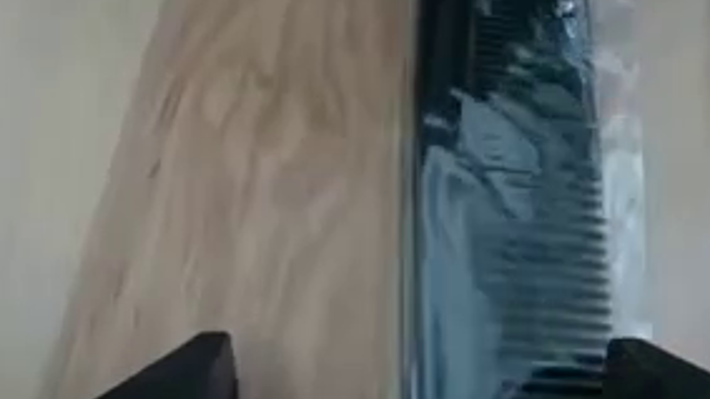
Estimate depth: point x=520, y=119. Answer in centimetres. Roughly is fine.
12 centimetres
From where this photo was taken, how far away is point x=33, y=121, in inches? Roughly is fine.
5 inches
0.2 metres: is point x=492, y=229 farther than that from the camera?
No
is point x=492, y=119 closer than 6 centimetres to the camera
No
